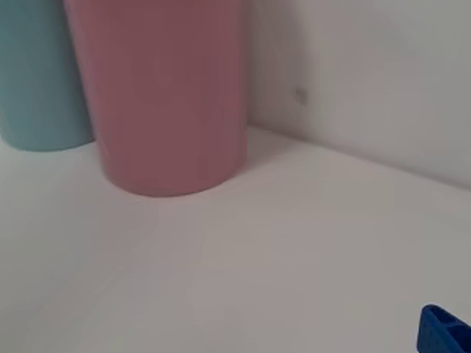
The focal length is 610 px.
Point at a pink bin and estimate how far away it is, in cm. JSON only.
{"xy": [158, 29], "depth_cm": 47.7}
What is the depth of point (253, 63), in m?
0.628
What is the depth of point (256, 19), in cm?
59.9
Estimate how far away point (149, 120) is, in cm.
52.5
